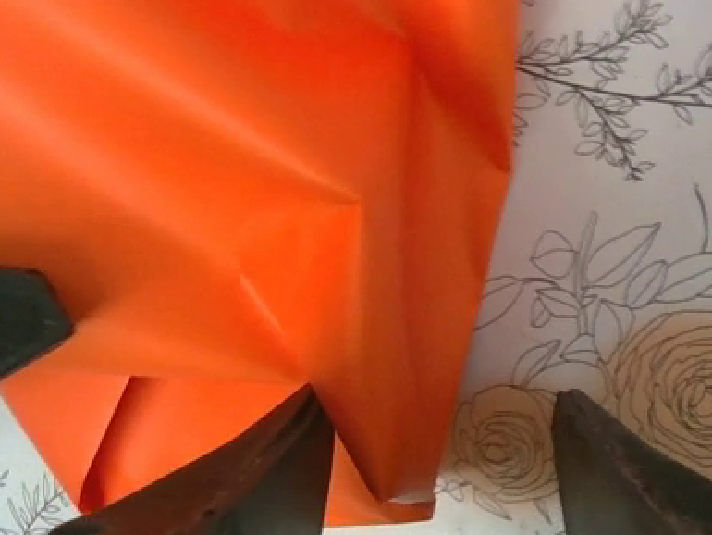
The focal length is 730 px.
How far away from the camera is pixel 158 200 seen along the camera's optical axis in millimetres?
143

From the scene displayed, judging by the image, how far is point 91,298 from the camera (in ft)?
0.497

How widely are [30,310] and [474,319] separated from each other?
0.082m

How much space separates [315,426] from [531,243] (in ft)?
0.187

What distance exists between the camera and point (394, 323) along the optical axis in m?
0.137

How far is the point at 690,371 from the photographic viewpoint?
0.436 feet

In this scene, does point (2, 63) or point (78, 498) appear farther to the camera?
point (78, 498)

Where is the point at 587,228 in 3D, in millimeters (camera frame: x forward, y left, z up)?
(141, -46, 8)

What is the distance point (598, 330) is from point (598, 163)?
33 mm

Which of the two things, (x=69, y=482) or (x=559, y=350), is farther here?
(x=69, y=482)

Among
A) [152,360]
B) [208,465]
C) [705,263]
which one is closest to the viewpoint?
[208,465]

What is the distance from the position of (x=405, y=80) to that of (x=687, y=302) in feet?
0.223

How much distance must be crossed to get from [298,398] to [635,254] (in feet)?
0.231

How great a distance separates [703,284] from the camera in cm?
13.1

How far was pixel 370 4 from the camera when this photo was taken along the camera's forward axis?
0.139m

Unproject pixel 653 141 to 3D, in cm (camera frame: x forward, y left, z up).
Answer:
(13.4, -5.7, 2.4)

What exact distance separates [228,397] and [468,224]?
0.234ft

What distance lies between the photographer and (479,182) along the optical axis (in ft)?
0.481

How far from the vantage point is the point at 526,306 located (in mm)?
148

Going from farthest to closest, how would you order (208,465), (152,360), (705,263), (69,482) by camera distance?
(69,482) → (152,360) → (705,263) → (208,465)

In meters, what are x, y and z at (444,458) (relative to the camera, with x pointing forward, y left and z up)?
(0.160, -0.020, -0.043)

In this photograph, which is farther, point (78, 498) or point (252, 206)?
point (78, 498)

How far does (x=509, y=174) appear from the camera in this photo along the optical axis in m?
0.148
